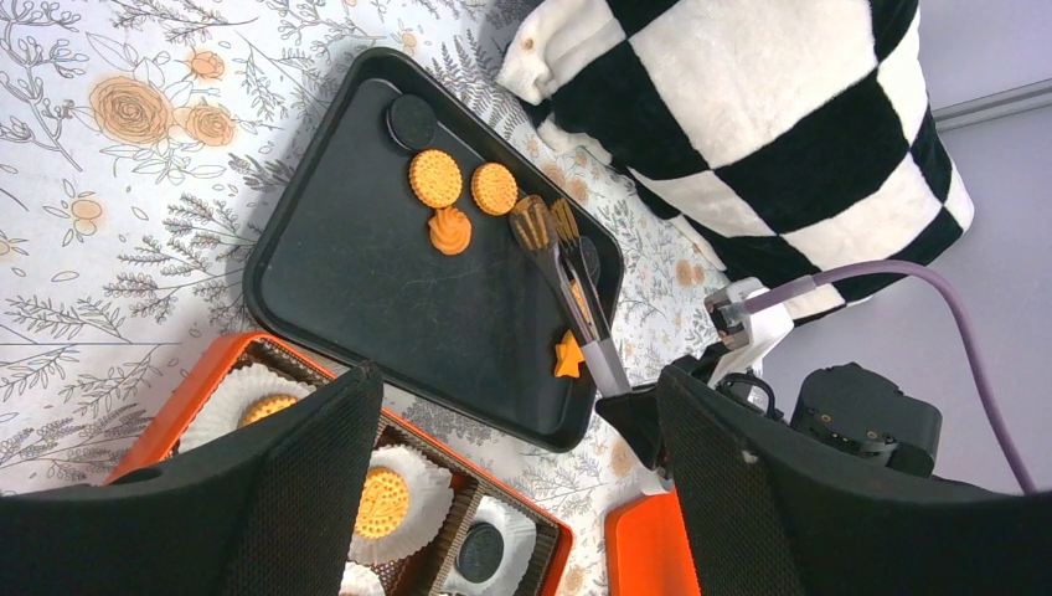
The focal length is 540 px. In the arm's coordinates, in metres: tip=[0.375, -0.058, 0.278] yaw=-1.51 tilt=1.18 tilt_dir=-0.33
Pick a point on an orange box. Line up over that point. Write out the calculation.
Orange box: pixel (235, 350)
Where the gripper would land: (246, 377)
Gap right in the picture ~ -0.019 m
Gap up in the picture ~ 0.014 m
Picture right, in the arm's axes = (cos(yaw), sin(yaw)) = (cos(-1.51), sin(-1.51)) = (0.061, -0.998)
Picture up, in the arm's axes = (-sin(yaw), cos(yaw)) = (0.998, 0.061)
Move = gap right * picture right + gap up * picture up = -0.019 * (0.061, -0.998) + 0.014 * (0.998, 0.061) = (0.013, 0.020) m
Goal = tip + move = (0.375, -0.058) + (0.013, 0.020) = (0.388, -0.038) m
Length of the move = sqrt(0.013**2 + 0.020**2) = 0.024 m
Lined up already (within 0.02 m)? 0.024 >= 0.02, so no
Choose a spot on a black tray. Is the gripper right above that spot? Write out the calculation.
Black tray: pixel (356, 291)
Where the gripper would land: (246, 377)
Gap right in the picture ~ 0.075 m
Gap up in the picture ~ 0.067 m
Picture right, in the arm's axes = (cos(yaw), sin(yaw)) = (cos(-1.51), sin(-1.51)) = (0.061, -0.998)
Picture up, in the arm's axes = (-sin(yaw), cos(yaw)) = (0.998, 0.061)
Move = gap right * picture right + gap up * picture up = 0.075 * (0.061, -0.998) + 0.067 * (0.998, 0.061) = (0.071, -0.071) m
Goal = tip + move = (0.375, -0.058) + (0.071, -0.071) = (0.446, -0.129) m
Length of the move = sqrt(0.071**2 + (-0.071)**2) = 0.100 m
Lined up (within 0.02 m)? 0.100 >= 0.02, so no
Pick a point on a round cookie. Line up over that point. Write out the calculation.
Round cookie: pixel (385, 493)
Where the gripper would land: (246, 377)
Gap right in the picture ~ 0.100 m
Gap up in the picture ~ -0.082 m
Picture right, in the arm's axes = (cos(yaw), sin(yaw)) = (cos(-1.51), sin(-1.51)) = (0.061, -0.998)
Picture up, in the arm's axes = (-sin(yaw), cos(yaw)) = (0.998, 0.061)
Move = gap right * picture right + gap up * picture up = 0.100 * (0.061, -0.998) + (-0.082) * (0.998, 0.061) = (-0.076, -0.105) m
Goal = tip + move = (0.375, -0.058) + (-0.076, -0.105) = (0.299, -0.163) m
Length of the move = sqrt((-0.076)**2 + (-0.105)**2) = 0.130 m
Lined up already (within 0.02 m)? 0.130 >= 0.02, so no
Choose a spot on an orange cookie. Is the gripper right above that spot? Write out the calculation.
Orange cookie: pixel (436, 180)
Where the gripper would land: (246, 377)
Gap right in the picture ~ 0.132 m
Gap up in the picture ~ 0.165 m
Picture right, in the arm's axes = (cos(yaw), sin(yaw)) = (cos(-1.51), sin(-1.51)) = (0.061, -0.998)
Picture up, in the arm's axes = (-sin(yaw), cos(yaw)) = (0.998, 0.061)
Move = gap right * picture right + gap up * picture up = 0.132 * (0.061, -0.998) + 0.165 * (0.998, 0.061) = (0.173, -0.122) m
Goal = tip + move = (0.375, -0.058) + (0.173, -0.122) = (0.548, -0.180) m
Length of the move = sqrt(0.173**2 + (-0.122)**2) = 0.212 m
Lined up (within 0.02 m)? 0.212 >= 0.02, so no
